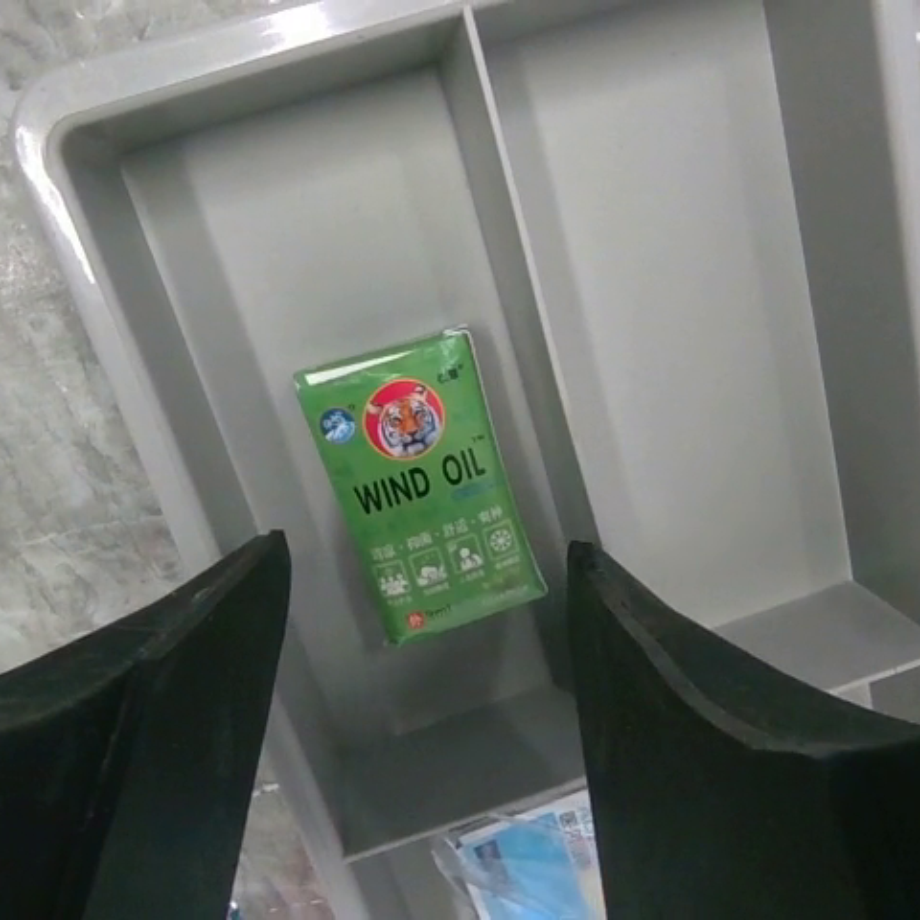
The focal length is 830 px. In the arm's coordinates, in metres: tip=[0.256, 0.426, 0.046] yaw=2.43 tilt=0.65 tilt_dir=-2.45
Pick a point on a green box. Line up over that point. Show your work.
Green box: pixel (395, 411)
Where the gripper would land: (417, 539)
Offset right in the picture ~ -0.004 m
Offset up in the picture ~ 0.024 m
Picture right, in the arm's axes = (cos(yaw), sin(yaw)) = (cos(2.43), sin(2.43)) = (-0.757, 0.653)
Picture up, in the arm's axes = (-sin(yaw), cos(yaw)) = (-0.653, -0.757)
Move = offset right * picture right + offset up * picture up = -0.004 * (-0.757, 0.653) + 0.024 * (-0.653, -0.757) = (-0.013, -0.021) m
Goal = tip + move = (0.256, 0.426) + (-0.013, -0.021) = (0.243, 0.405) m
Length of the move = sqrt((-0.013)**2 + (-0.021)**2) = 0.025 m
Lined up before the move (within 0.02 m)? 0.025 >= 0.02, so no
